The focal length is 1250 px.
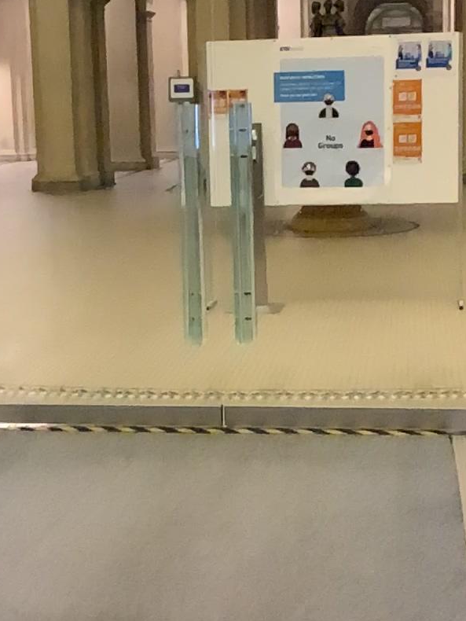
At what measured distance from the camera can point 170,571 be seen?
4.15 metres

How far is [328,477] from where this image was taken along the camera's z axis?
5.00 metres

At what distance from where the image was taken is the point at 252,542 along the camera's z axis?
4.39 metres

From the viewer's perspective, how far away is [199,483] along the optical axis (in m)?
4.97
